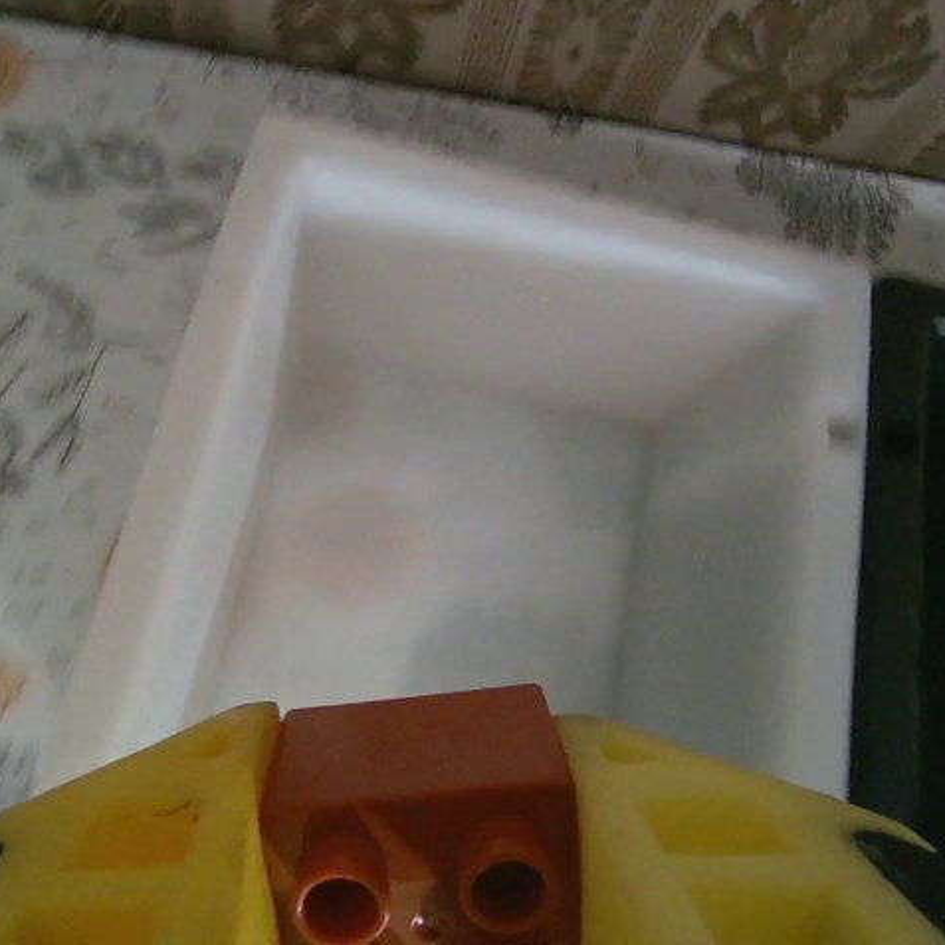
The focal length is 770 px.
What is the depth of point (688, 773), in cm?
7.4
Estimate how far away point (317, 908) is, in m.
0.07
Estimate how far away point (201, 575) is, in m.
0.14
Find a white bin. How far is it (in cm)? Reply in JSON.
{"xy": [500, 428], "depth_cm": 21.2}
